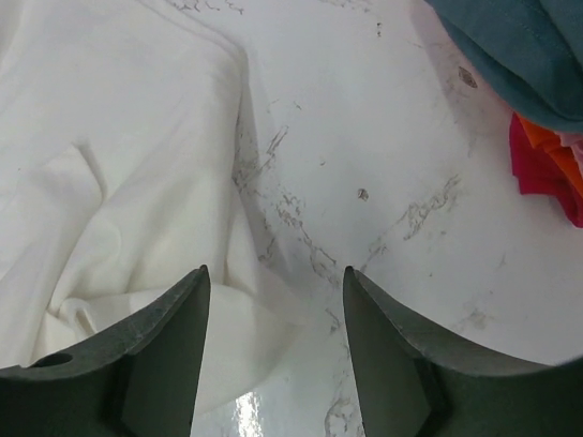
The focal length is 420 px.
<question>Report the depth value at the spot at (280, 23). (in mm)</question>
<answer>248 millimeters from the camera.</answer>
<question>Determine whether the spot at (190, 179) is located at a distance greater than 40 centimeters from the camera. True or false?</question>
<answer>false</answer>
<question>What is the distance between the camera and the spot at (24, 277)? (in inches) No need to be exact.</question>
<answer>I'd estimate 9 inches.</answer>
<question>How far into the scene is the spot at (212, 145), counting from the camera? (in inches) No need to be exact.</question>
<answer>9 inches from the camera.</answer>
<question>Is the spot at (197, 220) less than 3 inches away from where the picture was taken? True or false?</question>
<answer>false</answer>
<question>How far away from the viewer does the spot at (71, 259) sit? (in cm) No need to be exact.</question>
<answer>Estimated at 22 centimeters.</answer>
